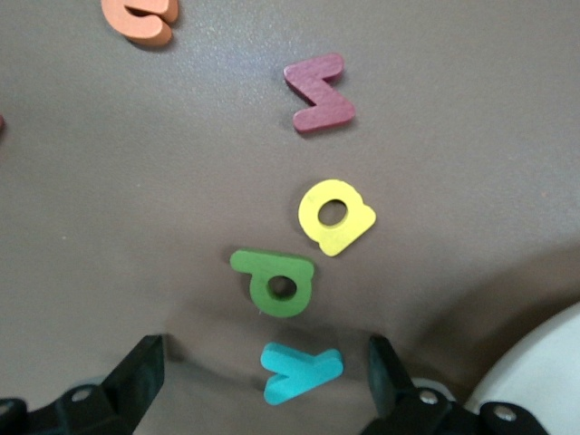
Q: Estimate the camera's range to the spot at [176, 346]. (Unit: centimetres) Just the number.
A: 15.0
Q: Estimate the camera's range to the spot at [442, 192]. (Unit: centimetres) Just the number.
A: 13.5
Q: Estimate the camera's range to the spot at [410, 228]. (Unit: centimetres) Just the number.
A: 13.8
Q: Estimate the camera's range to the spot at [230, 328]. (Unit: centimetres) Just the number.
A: 14.7
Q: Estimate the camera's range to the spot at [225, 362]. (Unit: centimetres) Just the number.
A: 14.9
